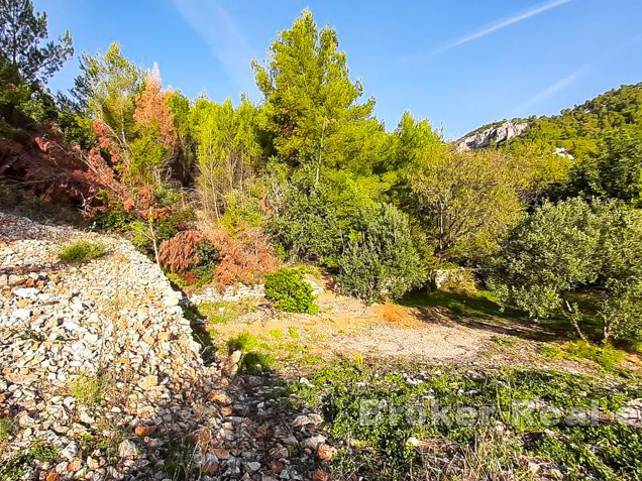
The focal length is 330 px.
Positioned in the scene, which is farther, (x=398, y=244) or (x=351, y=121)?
(x=351, y=121)

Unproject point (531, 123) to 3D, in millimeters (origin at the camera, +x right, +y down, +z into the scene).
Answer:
(29853, -16589, 51380)

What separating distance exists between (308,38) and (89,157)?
10.1 metres

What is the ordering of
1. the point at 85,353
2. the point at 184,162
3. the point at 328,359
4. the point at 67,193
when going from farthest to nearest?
the point at 184,162, the point at 67,193, the point at 328,359, the point at 85,353

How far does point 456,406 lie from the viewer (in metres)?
4.97

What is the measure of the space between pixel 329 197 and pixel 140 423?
11.4 m

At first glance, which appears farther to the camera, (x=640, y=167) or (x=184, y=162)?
(x=184, y=162)

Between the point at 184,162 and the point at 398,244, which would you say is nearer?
the point at 398,244

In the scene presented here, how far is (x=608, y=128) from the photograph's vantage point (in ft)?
130

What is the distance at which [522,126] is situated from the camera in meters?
52.7

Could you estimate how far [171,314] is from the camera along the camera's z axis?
6.75m

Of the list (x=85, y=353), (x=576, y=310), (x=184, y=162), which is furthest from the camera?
(x=184, y=162)

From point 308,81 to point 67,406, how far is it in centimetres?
1446

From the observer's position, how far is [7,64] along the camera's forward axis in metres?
12.3

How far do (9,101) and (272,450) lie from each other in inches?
626

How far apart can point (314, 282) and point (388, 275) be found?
2859 mm

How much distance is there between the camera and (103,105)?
933cm

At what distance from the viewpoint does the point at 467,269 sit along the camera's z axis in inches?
619

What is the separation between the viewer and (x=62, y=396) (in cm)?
384

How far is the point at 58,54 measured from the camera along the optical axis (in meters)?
14.6

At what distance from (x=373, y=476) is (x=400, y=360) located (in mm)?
4364

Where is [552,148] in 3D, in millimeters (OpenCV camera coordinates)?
(19177, -7556, 29952)

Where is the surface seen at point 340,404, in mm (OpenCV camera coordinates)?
(276, 2517, 4963)
